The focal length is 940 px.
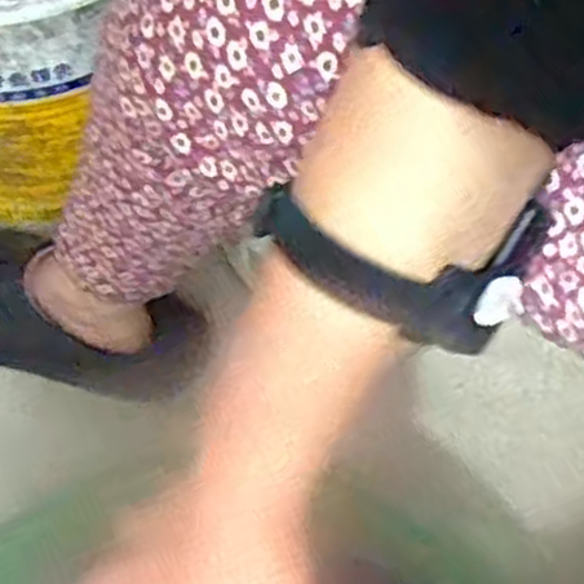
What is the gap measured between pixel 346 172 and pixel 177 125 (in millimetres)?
125

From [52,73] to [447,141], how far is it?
44.2 cm

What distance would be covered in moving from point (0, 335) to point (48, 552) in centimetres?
23.1

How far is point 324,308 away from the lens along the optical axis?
354 millimetres

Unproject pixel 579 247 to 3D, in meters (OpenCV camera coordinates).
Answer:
(0.120, -0.020, 0.411)

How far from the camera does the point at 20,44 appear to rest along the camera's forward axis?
644 millimetres

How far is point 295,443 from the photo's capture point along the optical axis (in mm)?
374

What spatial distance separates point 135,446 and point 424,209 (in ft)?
1.595

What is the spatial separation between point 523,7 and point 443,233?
7.9cm

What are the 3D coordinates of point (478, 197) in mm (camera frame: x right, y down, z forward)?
(63, -33, 328)

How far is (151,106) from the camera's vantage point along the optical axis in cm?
42.9

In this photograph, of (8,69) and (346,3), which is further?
(8,69)

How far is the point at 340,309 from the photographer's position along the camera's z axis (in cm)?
35.3

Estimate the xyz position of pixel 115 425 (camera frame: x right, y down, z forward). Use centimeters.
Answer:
(-14.3, 10.8, 76.2)

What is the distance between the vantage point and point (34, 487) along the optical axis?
740mm

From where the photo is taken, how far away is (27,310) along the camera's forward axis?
74.0 cm

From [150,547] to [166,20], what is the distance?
9.30 inches

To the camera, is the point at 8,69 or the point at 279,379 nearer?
the point at 279,379

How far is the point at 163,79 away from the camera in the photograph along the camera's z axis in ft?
1.348

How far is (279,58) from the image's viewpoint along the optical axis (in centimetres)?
38.7
